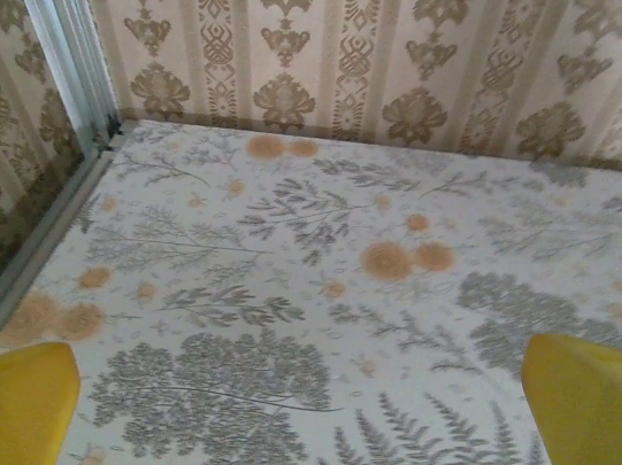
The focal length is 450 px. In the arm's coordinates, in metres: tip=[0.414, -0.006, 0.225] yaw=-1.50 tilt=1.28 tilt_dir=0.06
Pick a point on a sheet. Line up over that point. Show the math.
Sheet: pixel (271, 302)
Where the gripper would land: below the picture
Offset right in the picture ≈ -0.012 m
Offset up in the picture ≈ 0.154 m
Picture right, in the arm's axes = (cos(yaw), sin(yaw)) = (cos(-1.50), sin(-1.50)) = (0.071, -0.997)
Picture up, in the arm's axes = (-sin(yaw), cos(yaw)) = (0.997, 0.071)
Move = offset right × picture right + offset up × picture up = -0.012 × (0.071, -0.997) + 0.154 × (0.997, 0.071) = (0.153, 0.023) m
Goal = tip + move = (0.414, -0.006) + (0.153, 0.023) = (0.567, 0.017) m
Length of the move = √(0.153² + 0.023²) = 0.155 m
Lined up before the move (within 0.02 m)? 0.155 ≥ 0.02, so no
